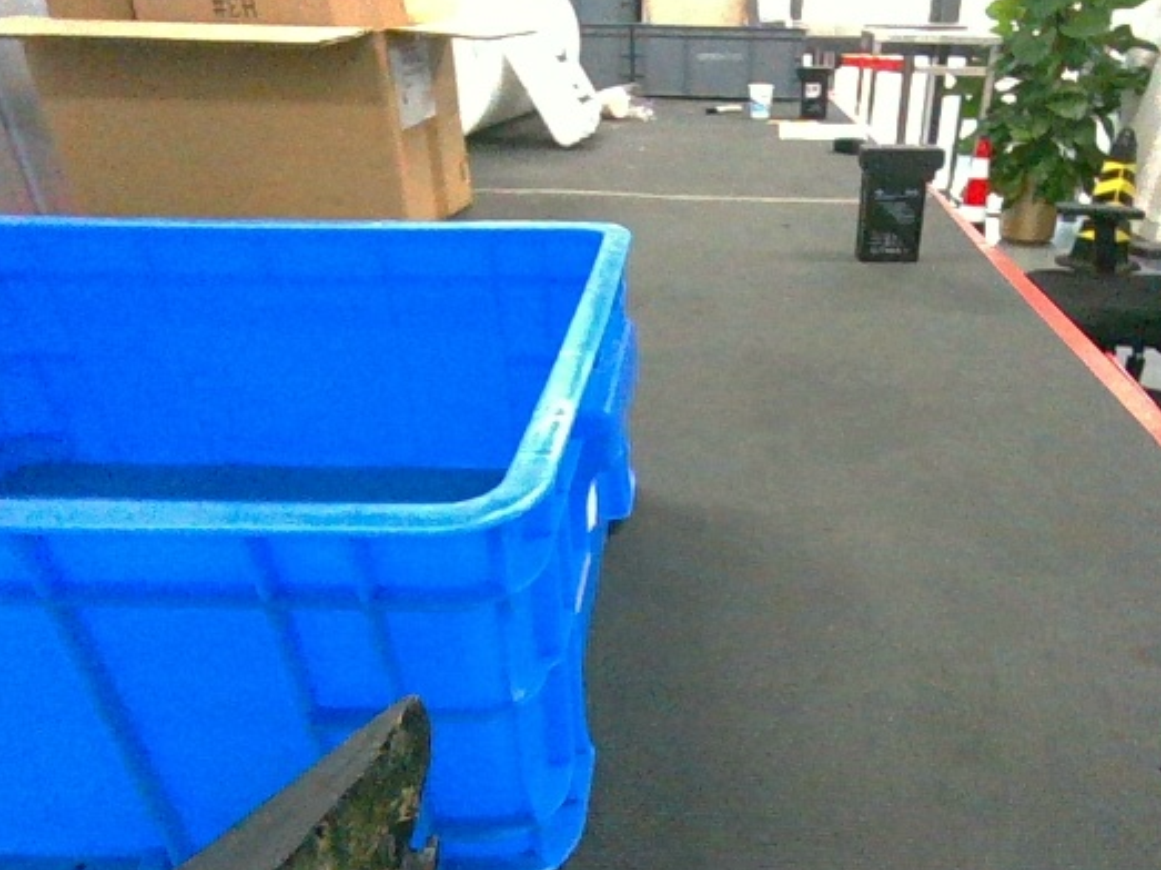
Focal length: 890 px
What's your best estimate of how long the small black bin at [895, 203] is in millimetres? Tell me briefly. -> Approximately 139 millimetres.
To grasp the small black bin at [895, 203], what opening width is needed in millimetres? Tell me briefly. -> Around 79 millimetres, I'd say.
